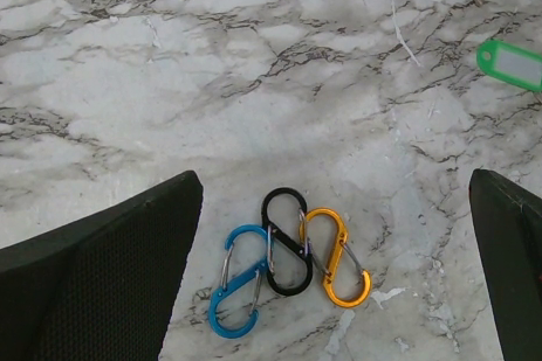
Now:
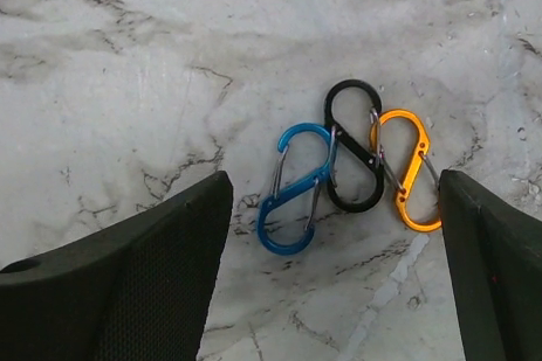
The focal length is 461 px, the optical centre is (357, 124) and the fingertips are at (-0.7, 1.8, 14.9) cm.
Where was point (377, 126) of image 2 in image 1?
[304, 223]
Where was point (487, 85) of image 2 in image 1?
[390, 183]
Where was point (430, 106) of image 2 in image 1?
[346, 204]
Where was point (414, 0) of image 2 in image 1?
[328, 122]
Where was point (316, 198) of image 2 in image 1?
[258, 286]
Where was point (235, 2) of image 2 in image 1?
[188, 134]
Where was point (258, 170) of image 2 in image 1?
[209, 267]
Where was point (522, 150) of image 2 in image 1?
[424, 232]
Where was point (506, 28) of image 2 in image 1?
[400, 138]
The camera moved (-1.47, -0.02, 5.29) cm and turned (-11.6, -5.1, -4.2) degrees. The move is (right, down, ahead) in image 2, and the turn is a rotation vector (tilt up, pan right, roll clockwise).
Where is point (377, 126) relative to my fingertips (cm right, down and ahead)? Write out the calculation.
In image 1: (304, 223)
Lens distortion: small
With the camera's turn undone = (304, 223) rotated by (11.6, 5.1, 4.2) degrees = (343, 125)
Shift in x = 343 - 377 = -34 px
Pixels from centre = 343 - 357 = -14 px
Depth = (focal length × move right - pixels from centre × move ahead) / shift = (461 × (-1.47) - (-14) × 5.29) / (-34) = (-677.67 - (-74.06)) / (-34) = -603.61 / (-34) = 17.8 cm
Right of the camera = (x - centre x) × depth / focal length = (377 - 357) × 17.8 / 461 = 0.8 cm
Down from the camera = (y - centre y) × depth / focal length = (126 - 124) × 17.8 / 461 = 0.1 cm
From the fingertips = (right, down, depth) - fingertips = (0.8, 0.1, 17.8) - (-0.7, 1.8, 14.9) = (1.5, -1.7, 2.9) cm
Would closing now pinch that exact spot? no
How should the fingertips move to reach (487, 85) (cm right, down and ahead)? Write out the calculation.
In image 1: (390, 183)
Lens distortion: small
With the camera's turn undone = (390, 183) rotated by (11.6, 5.1, 4.2) degrees = (430, 93)
Shift in x = 430 - 487 = -57 px
Pixels from centre = 430 - 357 = 73 px
Depth = (focal length × move right - pixels from centre × move ahead) / shift = (461 × (-1.47) - 73 × 5.29) / (-57) = (-677.67 - 386.17) / (-57) = -1063.84 / (-57) = 18.7 cm
Right of the camera = (x - centre x) × depth / focal length = (487 - 357) × 18.7 / 461 = 5.3 cm
Down from the camera = (y - centre y) × depth / focal length = (85 - 124) × 18.7 / 461 = -1.6 cm
From the fingertips = (right, down, depth) - fingertips = (5.3, -1.6, 18.7) - (-0.7, 1.8, 14.9) = (6.0, -3.4, 3.8) cm
Would closing now pinch that exact spot? no
